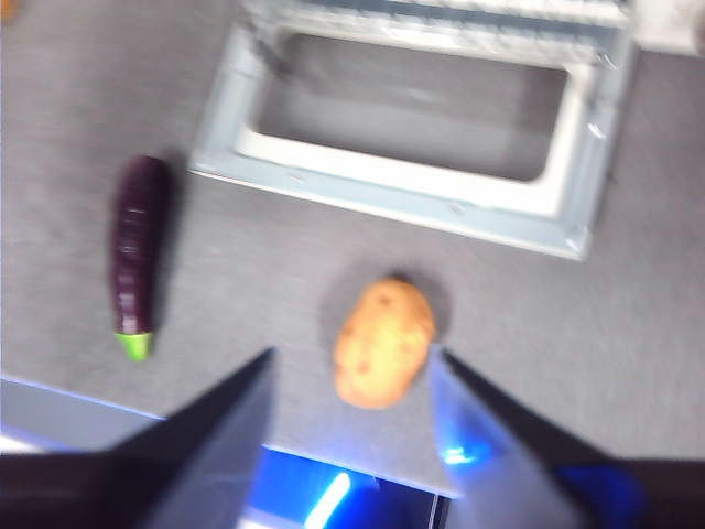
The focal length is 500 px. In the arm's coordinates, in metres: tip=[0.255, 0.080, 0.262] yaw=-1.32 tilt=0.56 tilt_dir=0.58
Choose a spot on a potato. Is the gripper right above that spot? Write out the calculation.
Potato: at (388, 331)
Going straight down, the gripper lands at: (424, 348)
Error right in the picture ≈ -0.023 m
Error up in the picture ≈ 0.012 m
Picture right, in the arm's axes = (cos(yaw), sin(yaw)) = (cos(-1.32), sin(-1.32)) = (0.248, -0.969)
Picture up, in the arm's axes = (-sin(yaw), cos(yaw)) = (0.969, 0.248)
Move = error right · picture right + error up · picture up = -0.023 · (0.248, -0.969) + 0.012 · (0.969, 0.248) = (0.006, 0.025) m
New position = tip + move = (0.255, 0.080) + (0.006, 0.025) = (0.261, 0.105) m
Length of the move = √(0.006² + 0.025²) = 0.026 m
Lined up (within 0.02 m)? 0.026 ≥ 0.02, so no
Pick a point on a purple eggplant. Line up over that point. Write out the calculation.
Purple eggplant: at (143, 198)
Going straight down, the gripper lands at: (424, 348)
Error right in the picture ≈ -0.221 m
Error up in the picture ≈ 0.116 m
Picture right, in the arm's axes = (cos(yaw), sin(yaw)) = (cos(-1.32), sin(-1.32)) = (0.248, -0.969)
Picture up, in the arm's axes = (-sin(yaw), cos(yaw)) = (0.969, 0.248)
Move = error right · picture right + error up · picture up = -0.221 · (0.248, -0.969) + 0.116 · (0.969, 0.248) = (0.058, 0.243) m
New position = tip + move = (0.255, 0.080) + (0.058, 0.243) = (0.313, 0.323) m
Length of the move = √(0.058² + 0.243²) = 0.250 m
Lined up already (within 0.02 m)? 0.250 ≥ 0.02, so no
